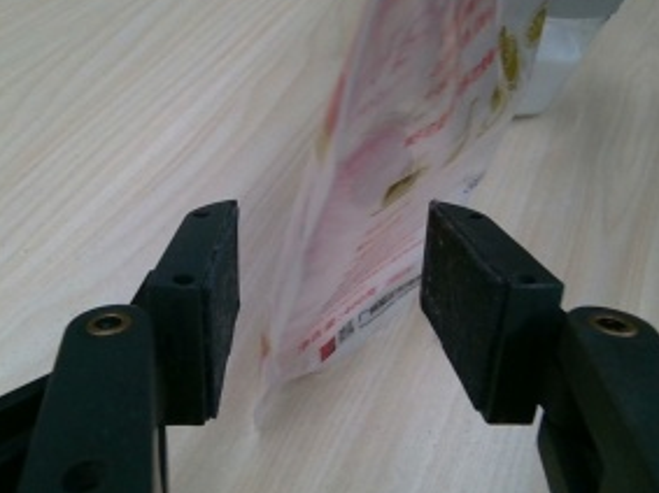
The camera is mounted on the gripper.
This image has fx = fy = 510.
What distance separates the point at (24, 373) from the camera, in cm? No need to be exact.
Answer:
Looks like 18 cm.
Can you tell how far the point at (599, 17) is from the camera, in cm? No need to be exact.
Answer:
Close to 25 cm.
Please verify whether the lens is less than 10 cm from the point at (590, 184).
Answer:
nope
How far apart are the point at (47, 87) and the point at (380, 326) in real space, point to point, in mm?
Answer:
Just about 212 mm.
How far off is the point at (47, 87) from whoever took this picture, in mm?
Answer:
About 258 mm from the camera.
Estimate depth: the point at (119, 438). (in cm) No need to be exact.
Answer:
Somewhere near 5 cm.
